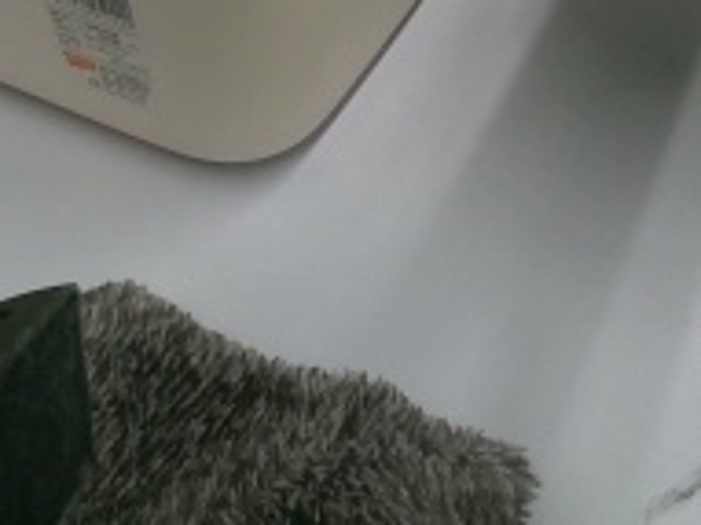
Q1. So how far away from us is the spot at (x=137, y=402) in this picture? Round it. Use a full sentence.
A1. The spot at (x=137, y=402) sits 7 inches from the camera.

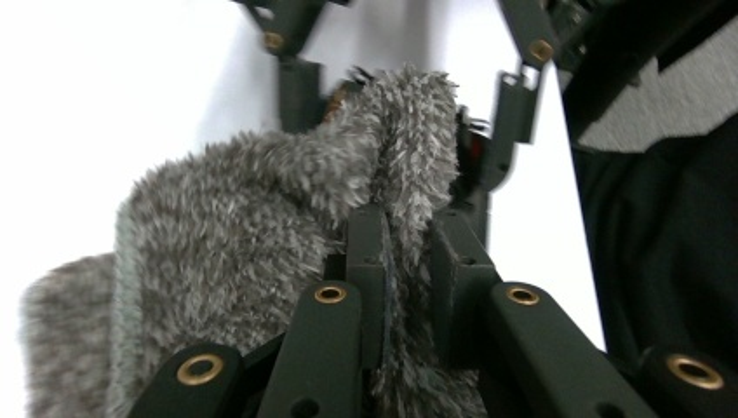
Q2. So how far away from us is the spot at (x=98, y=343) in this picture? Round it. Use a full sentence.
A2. The spot at (x=98, y=343) sits 4 inches from the camera.

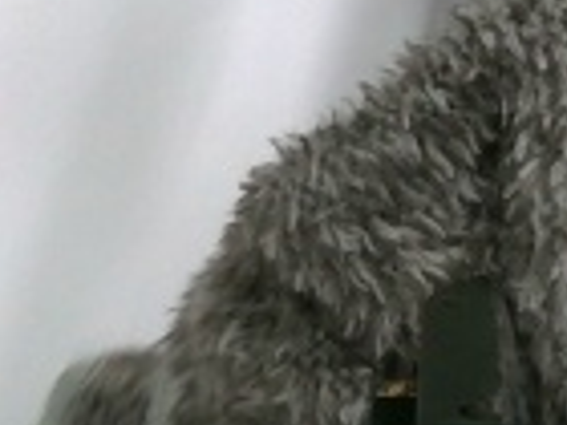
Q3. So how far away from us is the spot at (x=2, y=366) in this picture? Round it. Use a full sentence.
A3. The spot at (x=2, y=366) sits 8 inches from the camera.

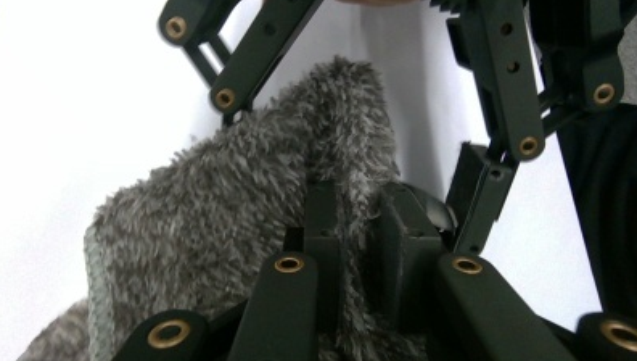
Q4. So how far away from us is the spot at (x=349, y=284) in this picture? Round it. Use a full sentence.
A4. The spot at (x=349, y=284) sits 3 inches from the camera.

